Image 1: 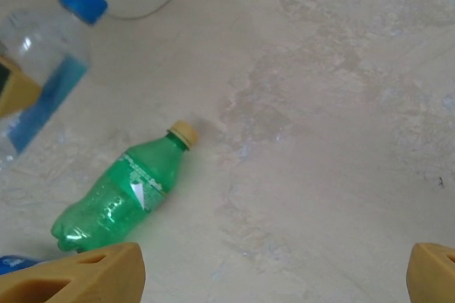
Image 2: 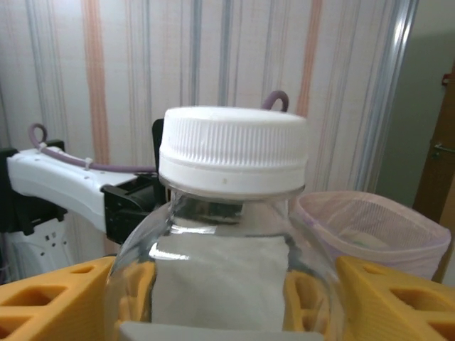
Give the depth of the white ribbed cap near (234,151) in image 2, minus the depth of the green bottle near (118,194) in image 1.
-0.238 meters.
